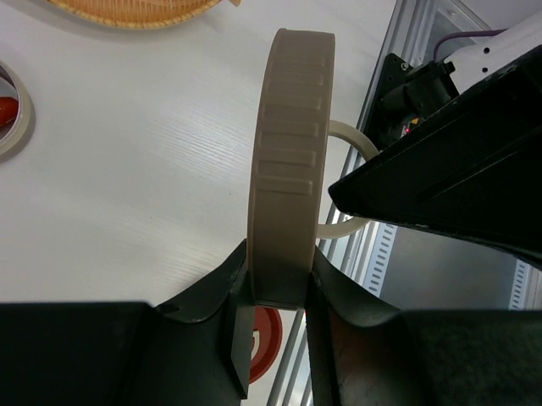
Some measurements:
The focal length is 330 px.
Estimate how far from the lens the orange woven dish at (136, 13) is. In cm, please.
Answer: 40.1 cm
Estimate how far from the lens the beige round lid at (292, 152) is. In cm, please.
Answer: 9.1 cm
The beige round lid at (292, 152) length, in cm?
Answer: 9.2 cm
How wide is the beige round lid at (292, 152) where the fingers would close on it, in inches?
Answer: 0.8 in
